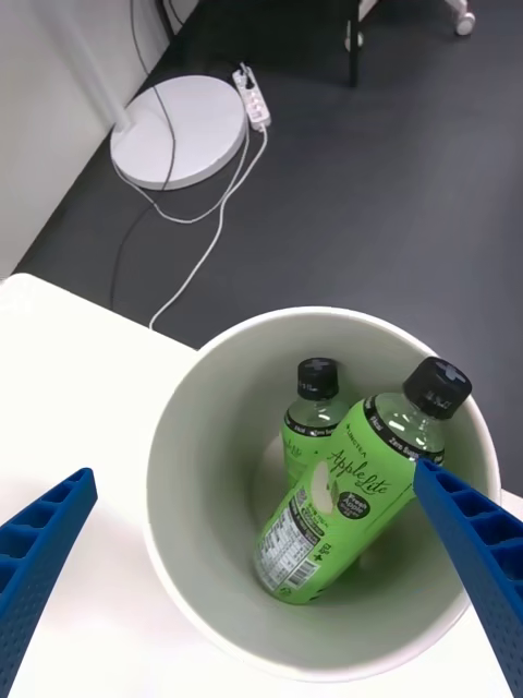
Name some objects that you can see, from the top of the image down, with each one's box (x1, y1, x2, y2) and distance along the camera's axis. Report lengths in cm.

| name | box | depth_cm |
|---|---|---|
| white chair caster | [455, 12, 476, 36] | 159.2 |
| white power strip | [232, 63, 271, 131] | 163.7 |
| white round lamp base | [110, 75, 246, 190] | 165.5 |
| white cable | [113, 123, 250, 225] | 156.9 |
| white bucket | [146, 308, 500, 682] | 36.0 |
| green plastic bottle | [255, 358, 472, 604] | 24.3 |
| green plastic bottle | [281, 358, 349, 488] | 32.5 |

